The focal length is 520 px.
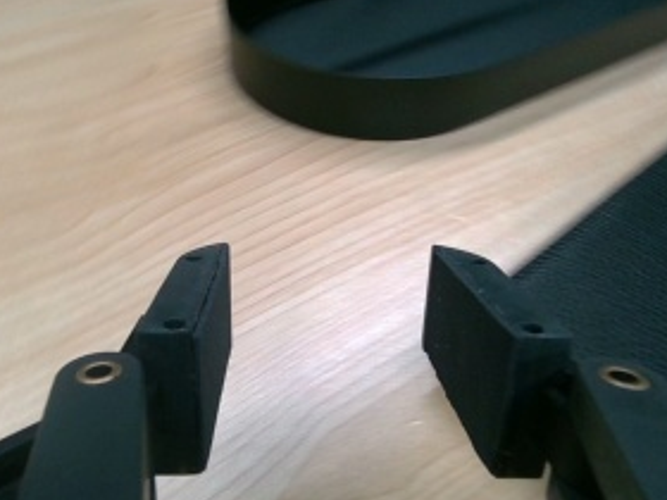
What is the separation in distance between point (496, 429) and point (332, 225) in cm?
12.4

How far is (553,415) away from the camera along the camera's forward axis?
0.075 m

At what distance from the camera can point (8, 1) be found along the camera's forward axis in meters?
0.295

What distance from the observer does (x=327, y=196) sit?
0.206 m

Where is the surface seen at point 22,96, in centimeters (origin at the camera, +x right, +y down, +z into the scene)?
(-14.8, -7.3, 23.2)

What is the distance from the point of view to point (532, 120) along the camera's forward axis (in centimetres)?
25.7

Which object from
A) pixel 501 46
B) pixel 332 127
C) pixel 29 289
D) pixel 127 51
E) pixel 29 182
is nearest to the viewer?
pixel 29 289

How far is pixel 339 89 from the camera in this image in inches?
8.48

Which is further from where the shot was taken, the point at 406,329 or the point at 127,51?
the point at 127,51

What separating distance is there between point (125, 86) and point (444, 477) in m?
0.219

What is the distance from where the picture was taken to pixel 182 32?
0.287 m

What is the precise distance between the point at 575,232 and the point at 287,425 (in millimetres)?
126

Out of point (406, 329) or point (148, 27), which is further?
point (148, 27)

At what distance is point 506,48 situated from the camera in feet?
1.001

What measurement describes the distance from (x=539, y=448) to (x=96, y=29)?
0.301 m

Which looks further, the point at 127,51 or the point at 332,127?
the point at 127,51

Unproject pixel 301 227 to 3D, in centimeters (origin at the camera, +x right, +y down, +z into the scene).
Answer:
(-1.3, -0.8, 19.3)

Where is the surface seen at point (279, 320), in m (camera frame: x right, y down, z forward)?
(-0.017, 0.022, 0.164)

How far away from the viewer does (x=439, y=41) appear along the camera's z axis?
0.303 m

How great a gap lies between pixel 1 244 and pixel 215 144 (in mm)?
94

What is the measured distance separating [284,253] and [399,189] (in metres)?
0.059

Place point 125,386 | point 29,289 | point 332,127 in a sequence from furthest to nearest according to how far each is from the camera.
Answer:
1. point 332,127
2. point 29,289
3. point 125,386

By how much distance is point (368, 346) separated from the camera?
0.162 metres
